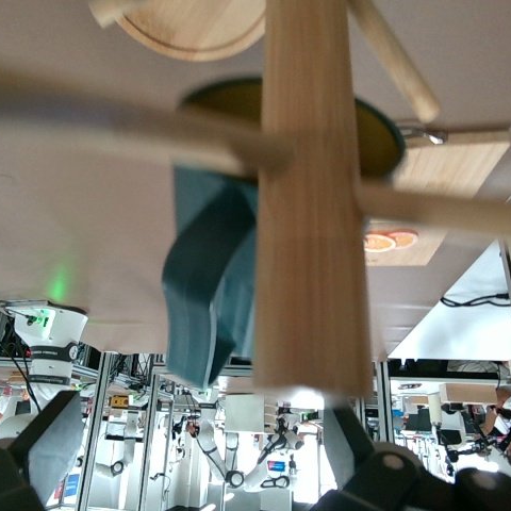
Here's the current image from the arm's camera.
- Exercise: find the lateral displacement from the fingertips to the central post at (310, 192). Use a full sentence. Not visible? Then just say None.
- For the fingers to line up with the central post at (310, 192), the hand should shift 1 inch to the right.
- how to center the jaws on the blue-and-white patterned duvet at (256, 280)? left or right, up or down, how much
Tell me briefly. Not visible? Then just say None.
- None
